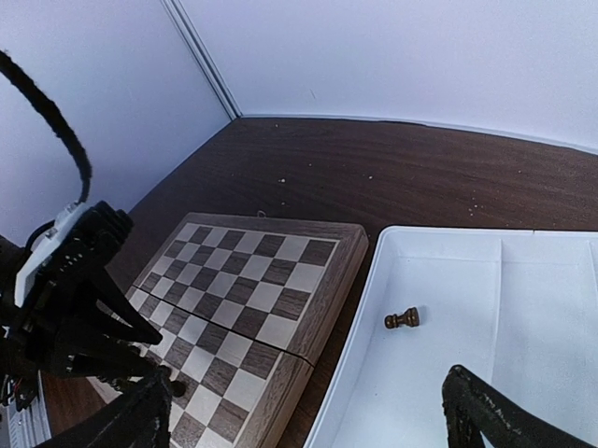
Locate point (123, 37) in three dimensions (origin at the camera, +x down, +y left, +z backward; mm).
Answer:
(-427, 418, -570)

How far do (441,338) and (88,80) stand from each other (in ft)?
2.557

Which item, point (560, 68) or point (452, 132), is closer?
point (560, 68)

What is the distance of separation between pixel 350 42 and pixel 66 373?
0.546 metres

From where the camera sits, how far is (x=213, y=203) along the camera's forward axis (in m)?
0.510

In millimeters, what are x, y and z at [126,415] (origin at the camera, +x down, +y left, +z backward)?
(51, 46, -63)

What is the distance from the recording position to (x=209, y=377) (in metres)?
0.250

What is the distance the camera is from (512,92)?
0.334 m

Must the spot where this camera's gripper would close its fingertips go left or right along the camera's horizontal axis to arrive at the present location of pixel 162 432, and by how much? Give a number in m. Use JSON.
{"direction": "left", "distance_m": 0.047}

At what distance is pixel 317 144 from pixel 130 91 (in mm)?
474

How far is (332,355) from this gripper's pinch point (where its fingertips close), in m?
0.174

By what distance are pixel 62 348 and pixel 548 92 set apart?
540mm

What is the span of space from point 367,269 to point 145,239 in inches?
16.21

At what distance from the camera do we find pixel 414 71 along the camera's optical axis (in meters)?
0.418

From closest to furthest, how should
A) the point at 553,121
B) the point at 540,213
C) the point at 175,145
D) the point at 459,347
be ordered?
the point at 459,347 → the point at 540,213 → the point at 553,121 → the point at 175,145

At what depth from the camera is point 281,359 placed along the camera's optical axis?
240 millimetres

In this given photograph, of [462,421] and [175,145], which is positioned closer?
[462,421]

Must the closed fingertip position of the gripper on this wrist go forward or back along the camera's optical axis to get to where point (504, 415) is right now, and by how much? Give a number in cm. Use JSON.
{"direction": "back", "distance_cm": 3.5}

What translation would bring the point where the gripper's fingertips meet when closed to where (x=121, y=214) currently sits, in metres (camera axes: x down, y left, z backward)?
(-0.058, 0.100, -0.060)

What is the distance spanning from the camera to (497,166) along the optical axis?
326 millimetres

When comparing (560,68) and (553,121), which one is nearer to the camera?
(560,68)

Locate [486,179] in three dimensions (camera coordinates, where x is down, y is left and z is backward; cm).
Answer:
(-4.8, -20.9, -32.0)

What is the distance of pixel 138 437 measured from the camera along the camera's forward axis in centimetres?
7.1

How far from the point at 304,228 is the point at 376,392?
0.187 meters

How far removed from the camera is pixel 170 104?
0.706m

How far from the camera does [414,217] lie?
12.81 inches

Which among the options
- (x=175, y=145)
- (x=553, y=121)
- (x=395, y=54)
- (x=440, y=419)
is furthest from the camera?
(x=175, y=145)
